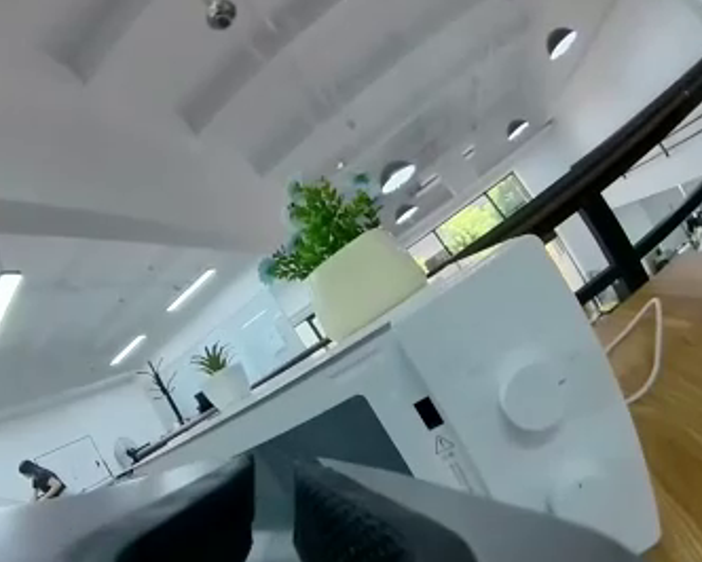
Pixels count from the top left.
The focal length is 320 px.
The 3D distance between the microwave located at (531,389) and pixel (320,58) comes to 4.017 m.
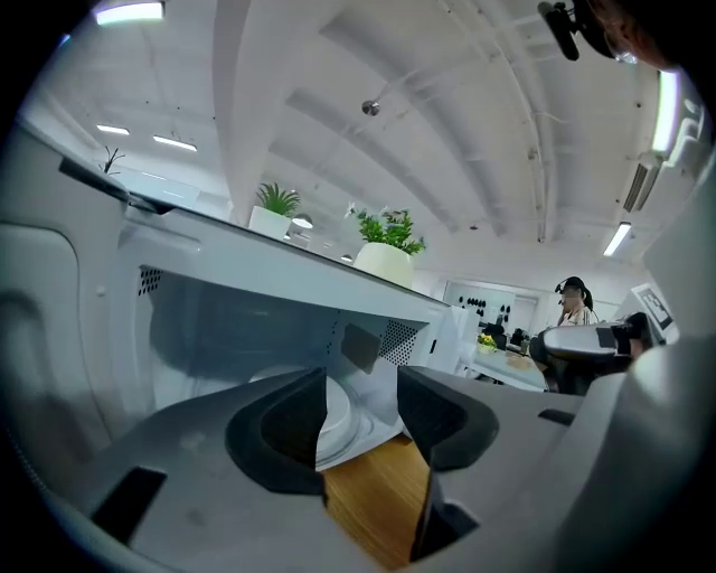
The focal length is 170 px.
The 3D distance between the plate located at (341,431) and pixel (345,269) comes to 0.238 m.
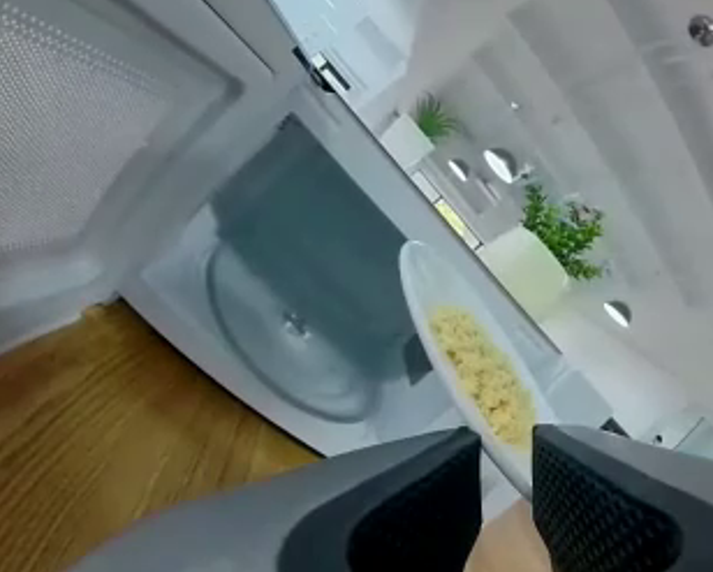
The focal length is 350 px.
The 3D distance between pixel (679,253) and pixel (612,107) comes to 2.393 m.
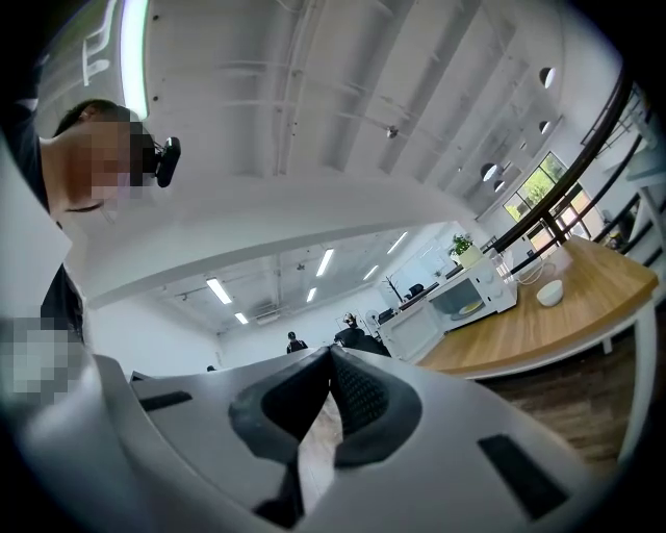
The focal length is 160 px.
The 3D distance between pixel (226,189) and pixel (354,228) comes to 1.760 m.
